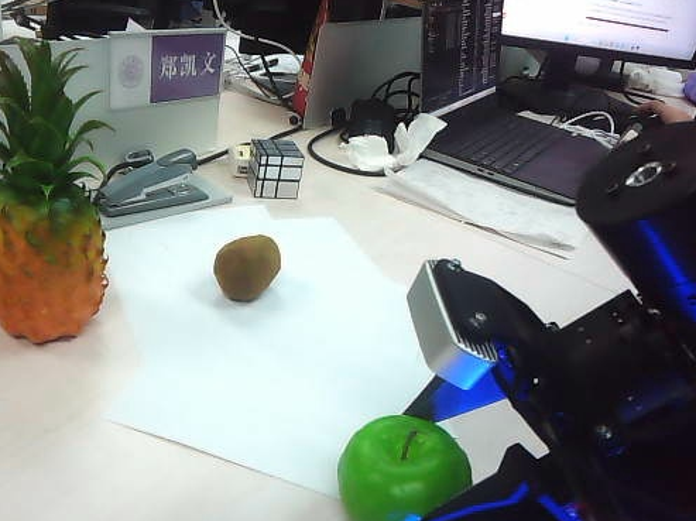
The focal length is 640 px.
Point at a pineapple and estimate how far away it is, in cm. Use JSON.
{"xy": [38, 242], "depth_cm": 46.7}
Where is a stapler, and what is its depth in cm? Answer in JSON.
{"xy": [157, 185], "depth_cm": 73.8}
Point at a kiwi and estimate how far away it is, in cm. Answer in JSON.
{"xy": [249, 263], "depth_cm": 58.6}
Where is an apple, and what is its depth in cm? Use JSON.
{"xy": [403, 465], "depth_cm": 37.1}
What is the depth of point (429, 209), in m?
0.857
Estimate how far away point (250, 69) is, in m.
1.215
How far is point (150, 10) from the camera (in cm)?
238.2
